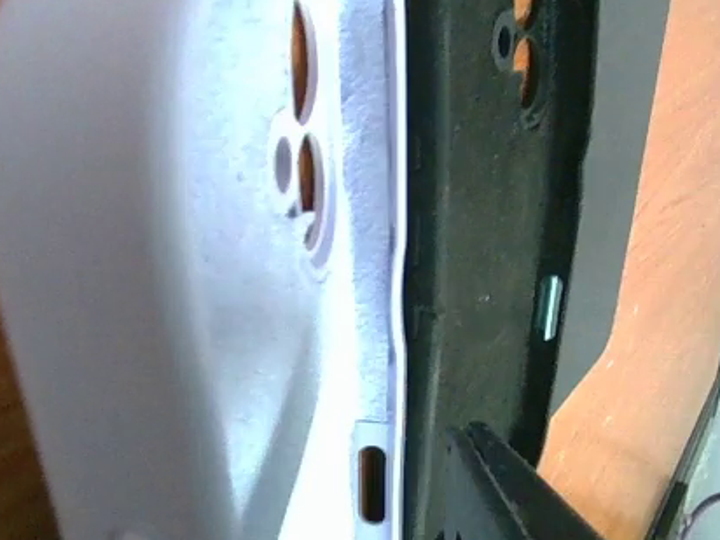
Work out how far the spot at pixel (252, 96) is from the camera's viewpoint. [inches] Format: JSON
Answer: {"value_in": 2.7}
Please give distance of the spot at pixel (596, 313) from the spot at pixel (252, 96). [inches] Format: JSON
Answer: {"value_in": 7.2}
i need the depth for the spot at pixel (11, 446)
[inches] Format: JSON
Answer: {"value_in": 2.9}
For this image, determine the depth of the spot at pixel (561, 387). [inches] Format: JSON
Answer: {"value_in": 8.4}
